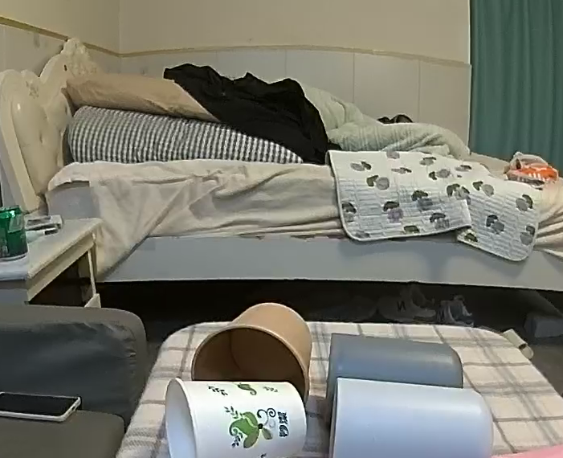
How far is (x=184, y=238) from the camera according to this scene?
144.5cm

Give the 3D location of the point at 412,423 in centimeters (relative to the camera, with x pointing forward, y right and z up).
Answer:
(26.7, 7.9, -11.0)

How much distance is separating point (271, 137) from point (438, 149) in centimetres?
61.9

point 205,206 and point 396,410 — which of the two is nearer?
point 396,410

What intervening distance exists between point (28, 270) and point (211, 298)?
87.3 cm

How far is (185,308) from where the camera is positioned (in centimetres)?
171.7

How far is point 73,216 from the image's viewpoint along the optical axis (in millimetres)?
1440

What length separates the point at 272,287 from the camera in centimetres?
172.1

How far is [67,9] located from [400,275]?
1826mm

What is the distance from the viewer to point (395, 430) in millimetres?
265

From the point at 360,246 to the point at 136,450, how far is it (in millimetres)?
1199

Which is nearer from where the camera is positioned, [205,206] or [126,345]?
[126,345]

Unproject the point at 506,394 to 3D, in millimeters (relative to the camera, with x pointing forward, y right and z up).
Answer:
(413, 214, -142)

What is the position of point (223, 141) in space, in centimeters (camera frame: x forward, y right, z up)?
(160.0, -18.2, 28.9)

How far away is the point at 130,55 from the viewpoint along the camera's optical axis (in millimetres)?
2747

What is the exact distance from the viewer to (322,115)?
1.977m

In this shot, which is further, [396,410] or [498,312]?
[498,312]

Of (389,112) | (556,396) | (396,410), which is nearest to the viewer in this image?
(396,410)

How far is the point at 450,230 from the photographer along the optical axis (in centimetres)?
143.5

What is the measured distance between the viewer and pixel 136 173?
58.28 inches

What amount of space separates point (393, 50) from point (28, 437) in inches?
110.37

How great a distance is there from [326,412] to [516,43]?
319.9 cm

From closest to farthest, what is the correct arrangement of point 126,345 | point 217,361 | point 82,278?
point 217,361 → point 126,345 → point 82,278
